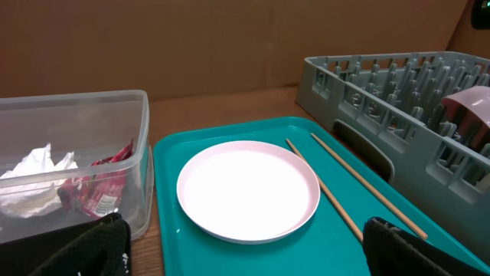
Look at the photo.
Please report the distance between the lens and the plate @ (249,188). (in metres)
0.343 m
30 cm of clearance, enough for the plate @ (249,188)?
Yes
